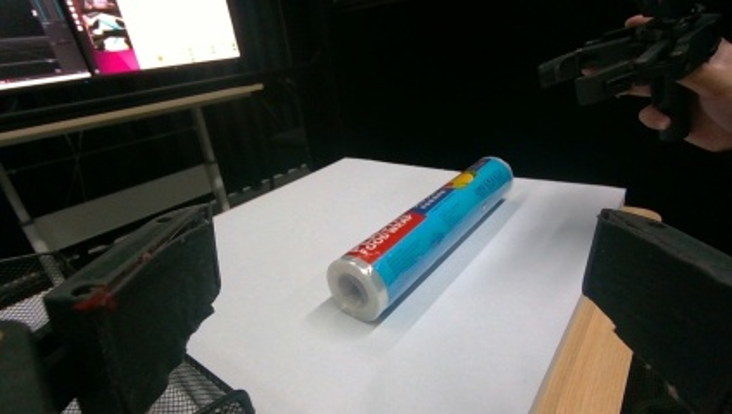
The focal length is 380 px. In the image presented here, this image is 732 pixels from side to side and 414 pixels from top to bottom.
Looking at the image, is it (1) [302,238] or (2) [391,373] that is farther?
(1) [302,238]

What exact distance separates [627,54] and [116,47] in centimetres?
192.4

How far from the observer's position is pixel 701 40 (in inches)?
11.17

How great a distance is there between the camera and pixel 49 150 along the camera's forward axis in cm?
158.4

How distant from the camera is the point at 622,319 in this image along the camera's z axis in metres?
0.082

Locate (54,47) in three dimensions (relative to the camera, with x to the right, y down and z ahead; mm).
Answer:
(-1275, -655, 1526)

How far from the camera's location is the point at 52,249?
62.23 inches

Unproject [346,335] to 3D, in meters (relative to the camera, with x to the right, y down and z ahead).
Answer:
(-0.015, 0.107, 0.310)

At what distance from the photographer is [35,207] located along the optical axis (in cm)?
159.0

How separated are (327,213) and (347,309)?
0.235 metres

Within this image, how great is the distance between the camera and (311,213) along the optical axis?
552mm

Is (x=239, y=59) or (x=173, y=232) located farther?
(x=239, y=59)

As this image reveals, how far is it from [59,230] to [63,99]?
1.834ft

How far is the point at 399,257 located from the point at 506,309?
100 mm

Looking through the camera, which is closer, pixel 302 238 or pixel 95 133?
pixel 302 238

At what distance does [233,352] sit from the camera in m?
0.307

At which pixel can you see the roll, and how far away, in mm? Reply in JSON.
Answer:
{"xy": [423, 233], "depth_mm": 351}

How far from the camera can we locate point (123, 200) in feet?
5.729
